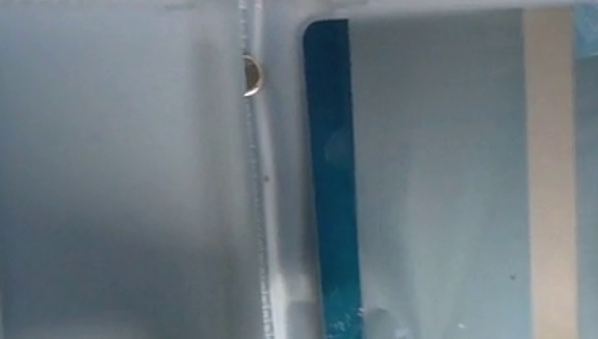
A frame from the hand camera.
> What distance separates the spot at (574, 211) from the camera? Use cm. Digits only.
11.9
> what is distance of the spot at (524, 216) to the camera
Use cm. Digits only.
11.8
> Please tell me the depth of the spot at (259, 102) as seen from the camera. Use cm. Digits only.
10.7
